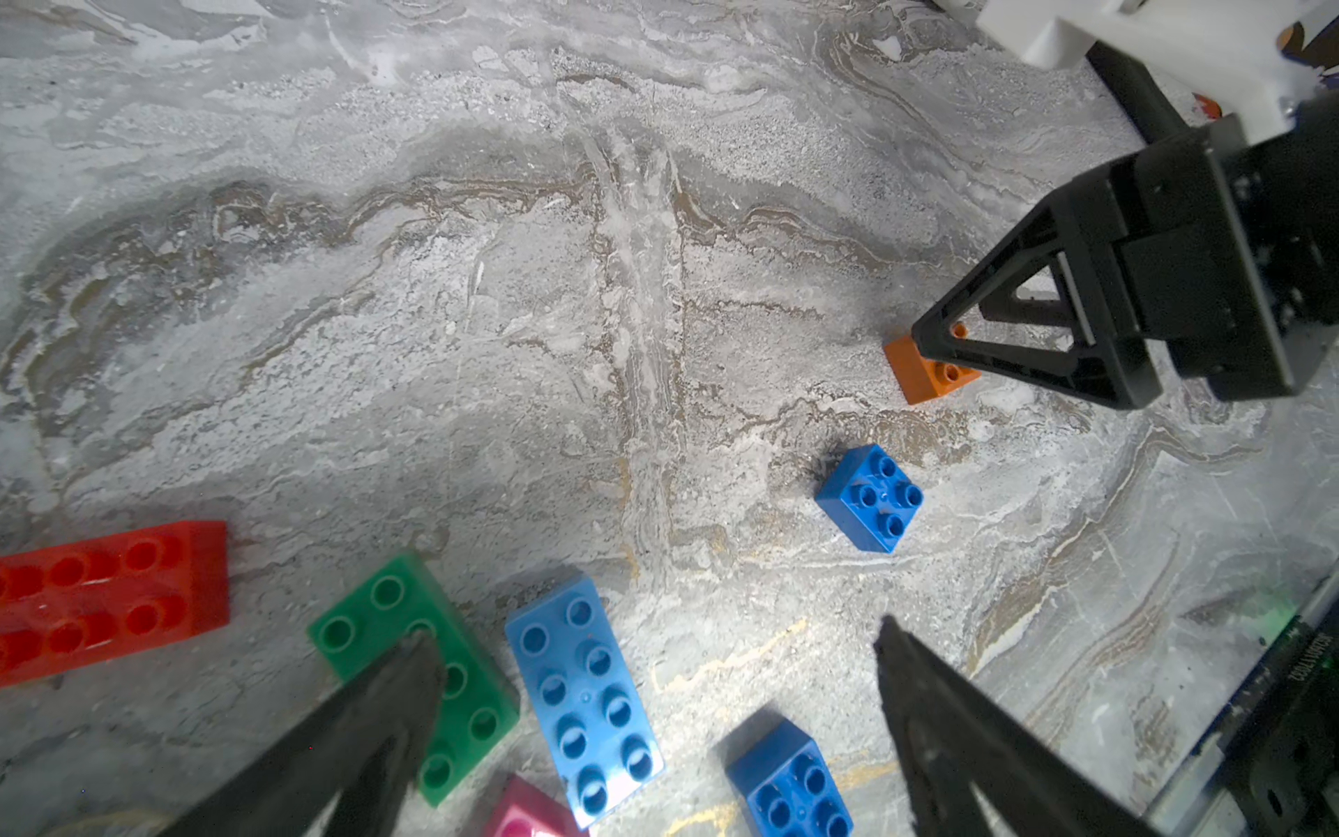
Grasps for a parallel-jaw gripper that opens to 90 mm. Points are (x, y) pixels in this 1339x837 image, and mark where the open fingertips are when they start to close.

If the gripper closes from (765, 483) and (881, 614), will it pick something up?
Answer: No

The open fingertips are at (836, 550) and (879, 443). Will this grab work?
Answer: Yes

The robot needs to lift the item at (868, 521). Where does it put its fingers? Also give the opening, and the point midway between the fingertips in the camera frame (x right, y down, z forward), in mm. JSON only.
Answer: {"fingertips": [[820, 454], [904, 542]], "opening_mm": 54, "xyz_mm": [92, 43, 213]}

